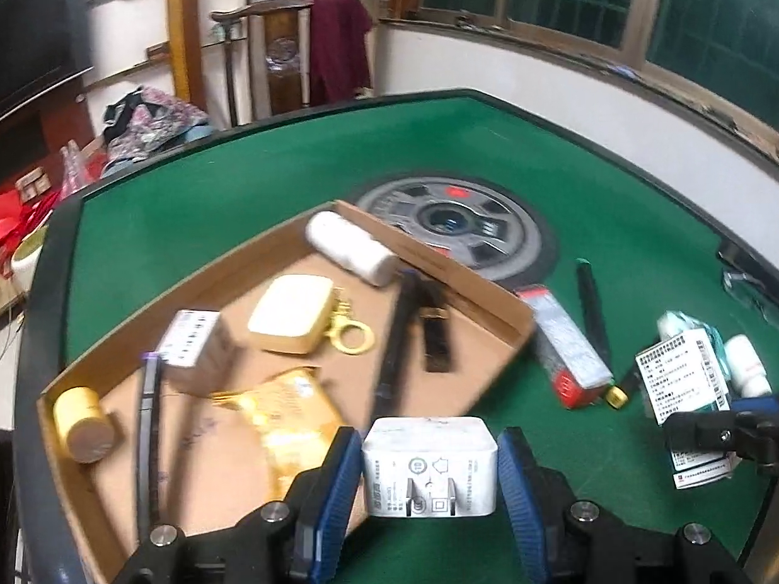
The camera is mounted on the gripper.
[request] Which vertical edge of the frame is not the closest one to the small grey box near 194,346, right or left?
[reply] Right.
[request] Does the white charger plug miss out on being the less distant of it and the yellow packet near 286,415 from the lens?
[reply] No.
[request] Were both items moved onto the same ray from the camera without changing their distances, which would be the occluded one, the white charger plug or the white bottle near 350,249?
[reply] The white bottle.
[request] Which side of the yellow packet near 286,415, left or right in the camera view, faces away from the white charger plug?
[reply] Left.
